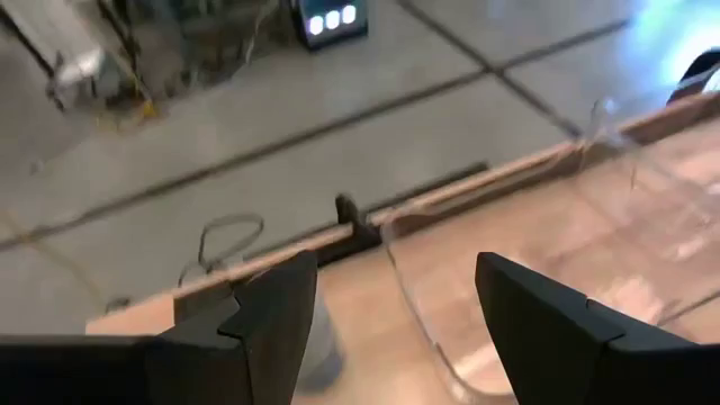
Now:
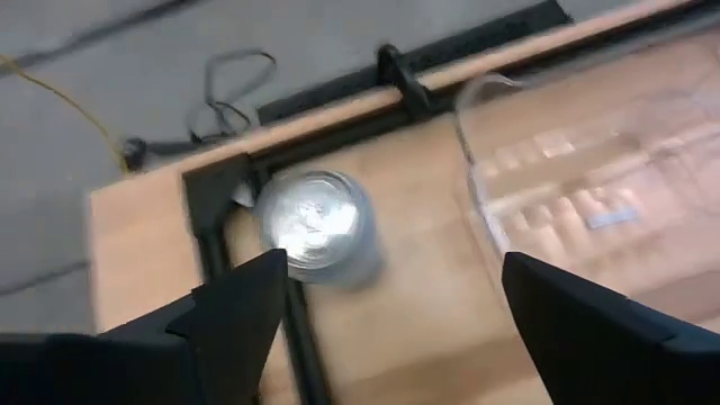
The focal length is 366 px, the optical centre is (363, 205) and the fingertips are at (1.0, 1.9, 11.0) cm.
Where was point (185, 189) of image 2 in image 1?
[173, 311]
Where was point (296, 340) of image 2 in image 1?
out of view
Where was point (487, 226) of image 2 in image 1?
[423, 325]
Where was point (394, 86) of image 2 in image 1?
[349, 224]
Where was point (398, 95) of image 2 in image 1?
[351, 230]
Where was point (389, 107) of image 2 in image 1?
[344, 239]
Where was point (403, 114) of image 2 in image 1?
[355, 243]
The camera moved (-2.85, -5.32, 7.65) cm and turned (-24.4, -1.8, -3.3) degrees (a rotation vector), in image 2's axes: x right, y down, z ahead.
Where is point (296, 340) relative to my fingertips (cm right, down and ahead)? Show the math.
Match in image 1: out of view, so can't triangulate
Estimated depth ≈ 28.4 cm
Right of the camera = (x − centre x) × depth ÷ focal length = (296 − 363) × 28.4 ÷ 366 = -5.2 cm
Down from the camera = (y − centre y) × depth ÷ focal length = (340 − 205) × 28.4 ÷ 366 = 10.5 cm
From the fingertips = (right, down, depth) − fingertips = (-5.2, 10.5, 28.4) − (1.0, 1.9, 11.0) = (-6.2, 8.6, 17.4) cm
If I closed now, would that point be between the fingertips? no
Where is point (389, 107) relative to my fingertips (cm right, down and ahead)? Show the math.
Match in image 1: (344, 239)
Lens distortion: small
Without the rotation = (344, 239) rotated by (24.4, 1.8, 3.3) degrees = (358, 78)
Disparity in x = 358 − 389 = -31 px
Pixels from centre = 358 − 363 = -5 px
Depth = (focal length × move right − pixels from centre × move ahead) ÷ disparity = (366 × (-2.85) − (-5) × 7.65) ÷ (-31) = (-1043.1 − (-38.25)) ÷ (-31) = -1004.85 ÷ (-31) = 32.4 cm
Right of the camera = (x − centre x) × depth ÷ focal length = (389 − 363) × 32.4 ÷ 366 = 2.3 cm
Down from the camera = (y − centre y) × depth ÷ focal length = (107 − 205) × 32.4 ÷ 366 = -8.7 cm
From the fingertips = (right, down, depth) − fingertips = (2.3, -8.7, 32.4) − (1.0, 1.9, 11.0) = (1.3, -10.6, 21.4) cm
If I closed now, would that point be between the fingertips? no
